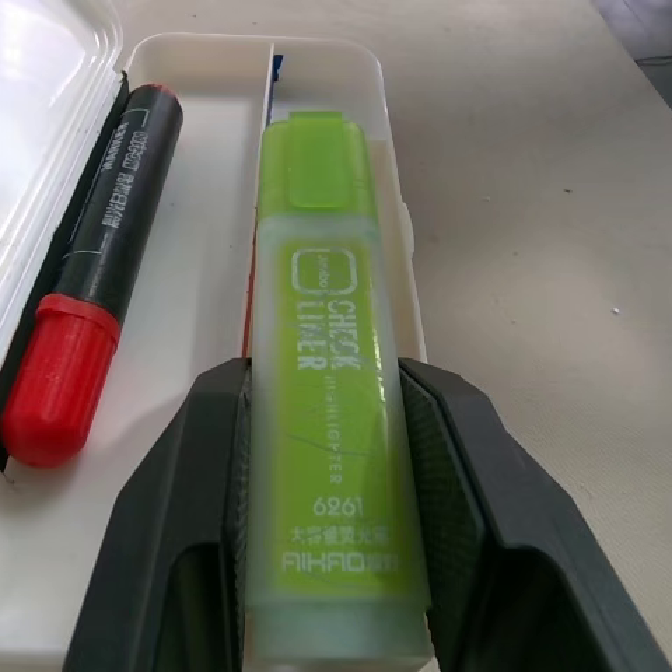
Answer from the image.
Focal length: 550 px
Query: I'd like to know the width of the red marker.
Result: approximately 0.015m
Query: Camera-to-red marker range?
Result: approximately 0.119m
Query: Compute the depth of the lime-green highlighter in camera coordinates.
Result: approximately 0.099m
